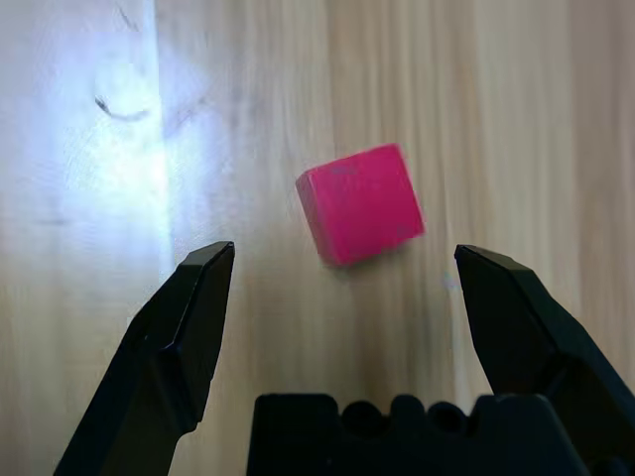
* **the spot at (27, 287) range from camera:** 165 mm
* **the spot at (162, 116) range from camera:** 179 mm
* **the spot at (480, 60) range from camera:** 205 mm
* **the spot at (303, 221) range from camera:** 186 mm
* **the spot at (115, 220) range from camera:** 173 mm
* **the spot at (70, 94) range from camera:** 173 mm
